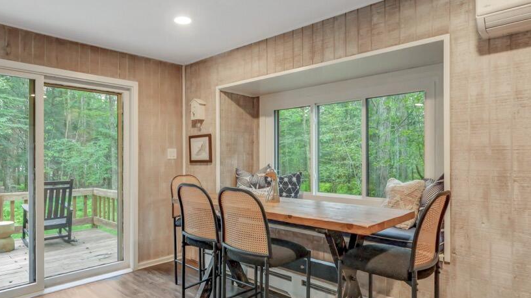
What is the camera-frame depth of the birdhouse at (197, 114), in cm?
379.0
